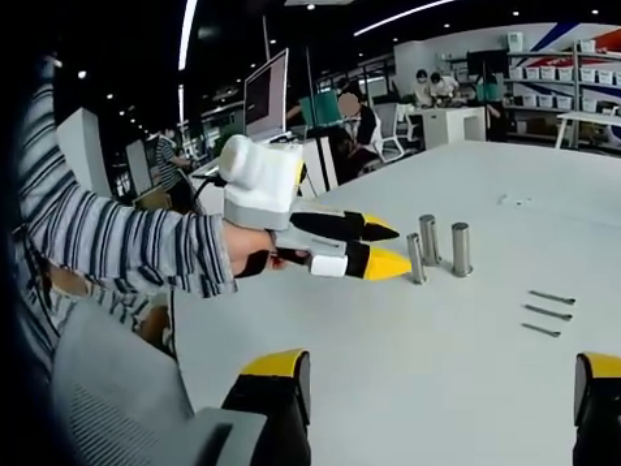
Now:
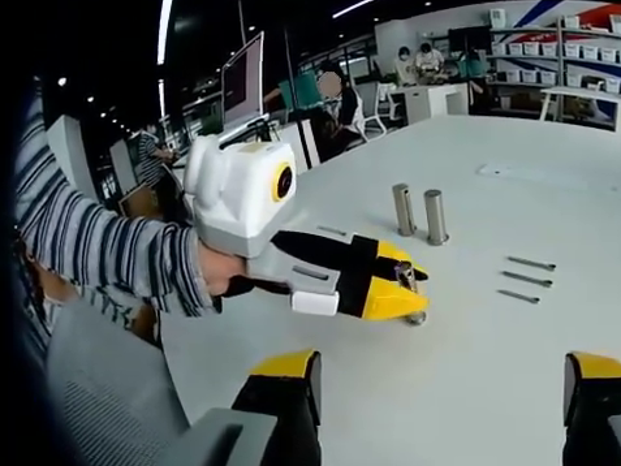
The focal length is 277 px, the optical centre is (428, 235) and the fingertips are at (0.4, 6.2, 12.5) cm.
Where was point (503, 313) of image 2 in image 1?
[524, 345]
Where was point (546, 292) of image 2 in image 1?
[566, 325]
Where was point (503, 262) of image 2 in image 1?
[525, 295]
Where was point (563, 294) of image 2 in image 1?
[581, 326]
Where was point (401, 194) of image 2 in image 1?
[427, 225]
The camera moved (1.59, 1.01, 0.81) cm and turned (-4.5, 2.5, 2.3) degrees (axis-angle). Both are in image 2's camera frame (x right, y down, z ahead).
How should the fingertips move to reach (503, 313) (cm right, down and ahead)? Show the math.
Same point in image 1: (524, 345)
Lens distortion: too large to triangulate
Depth by eye ≈ 23.2 cm
Right of the camera ≈ 6.6 cm
Down from the camera ≈ 6.9 cm
Offset = (right, down, depth) - fingertips = (6.6, 6.9, 23.2) - (0.4, 6.2, 12.5) = (6.2, 0.7, 10.7) cm
Is that point where the fingertips would close? no
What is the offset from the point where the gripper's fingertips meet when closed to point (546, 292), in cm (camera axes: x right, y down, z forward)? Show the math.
Same point in image 1: (566, 325)
Lens distortion: too large to triangulate
Depth by eye ≈ 24.5 cm
Right of the camera ≈ 11.3 cm
Down from the camera ≈ 5.5 cm
Offset = (right, down, depth) - fingertips = (11.3, 5.5, 24.5) - (0.4, 6.2, 12.5) = (10.9, -0.7, 12.0) cm
Is that point where the fingertips would close? no
